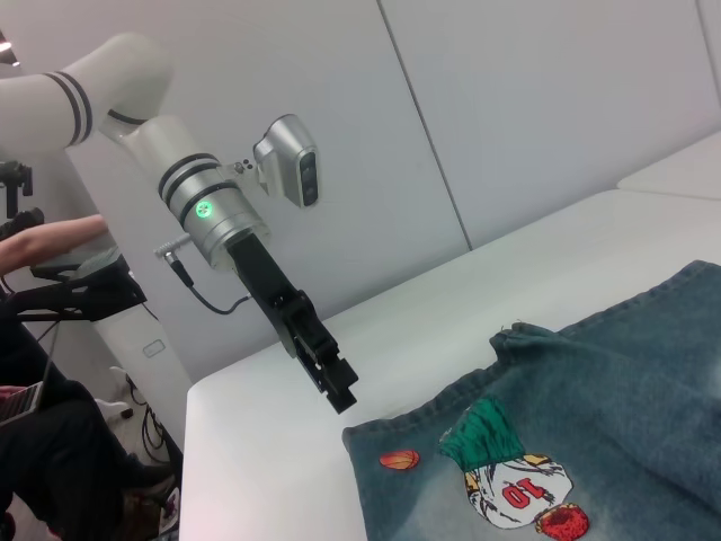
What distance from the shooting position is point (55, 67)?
0.733 m

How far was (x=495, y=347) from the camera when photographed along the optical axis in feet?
1.763

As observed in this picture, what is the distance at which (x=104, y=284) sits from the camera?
1.801 metres

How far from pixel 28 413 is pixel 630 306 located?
144.8 cm

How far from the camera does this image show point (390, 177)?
2.792 ft

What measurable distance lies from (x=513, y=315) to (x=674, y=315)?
0.154 meters

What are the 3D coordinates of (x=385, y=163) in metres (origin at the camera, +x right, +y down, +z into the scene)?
(0.022, -0.134, 0.845)

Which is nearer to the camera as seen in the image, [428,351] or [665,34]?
[428,351]

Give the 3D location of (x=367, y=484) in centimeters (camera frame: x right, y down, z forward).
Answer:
(0.0, 14.0, 45.3)

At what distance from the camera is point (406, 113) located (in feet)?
2.738

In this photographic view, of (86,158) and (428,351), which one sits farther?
(86,158)

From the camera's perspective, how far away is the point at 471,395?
0.526m

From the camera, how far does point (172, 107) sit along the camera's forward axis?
0.770 meters

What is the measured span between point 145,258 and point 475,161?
0.424 meters

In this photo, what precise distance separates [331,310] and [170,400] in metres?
1.192

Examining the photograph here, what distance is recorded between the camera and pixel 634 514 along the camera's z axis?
0.344 m

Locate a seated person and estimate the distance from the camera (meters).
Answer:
[56, 440], 1.587 meters
